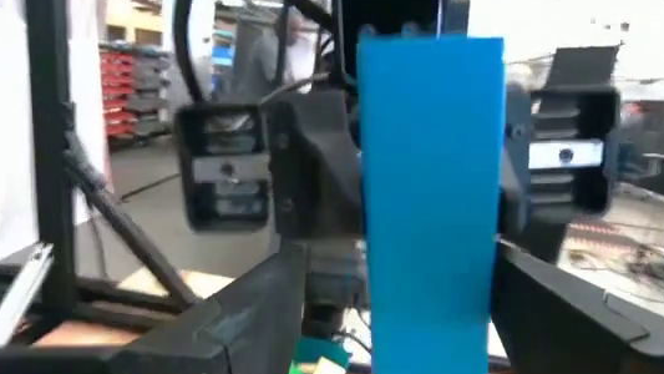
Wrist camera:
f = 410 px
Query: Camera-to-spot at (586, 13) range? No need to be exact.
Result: Maybe 4.3 metres.
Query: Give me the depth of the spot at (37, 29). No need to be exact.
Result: I'd estimate 0.5 metres.
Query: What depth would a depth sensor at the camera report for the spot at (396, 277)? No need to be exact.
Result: The camera is 0.1 metres from the spot at (396, 277).
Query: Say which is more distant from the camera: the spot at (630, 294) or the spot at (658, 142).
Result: The spot at (658, 142) is the farther one.
